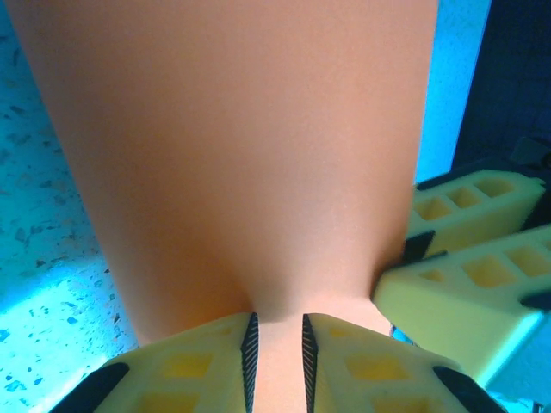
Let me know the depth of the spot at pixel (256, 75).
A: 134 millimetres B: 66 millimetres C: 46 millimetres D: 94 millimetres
B
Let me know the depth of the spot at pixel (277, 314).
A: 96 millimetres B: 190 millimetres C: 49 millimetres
A
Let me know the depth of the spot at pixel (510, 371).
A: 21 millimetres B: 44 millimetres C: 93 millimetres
C
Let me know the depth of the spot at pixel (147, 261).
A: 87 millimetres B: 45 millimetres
A
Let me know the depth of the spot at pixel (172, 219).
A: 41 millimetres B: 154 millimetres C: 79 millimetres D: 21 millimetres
C
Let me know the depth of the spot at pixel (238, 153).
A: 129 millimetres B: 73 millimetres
B
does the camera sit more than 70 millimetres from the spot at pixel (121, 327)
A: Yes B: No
A
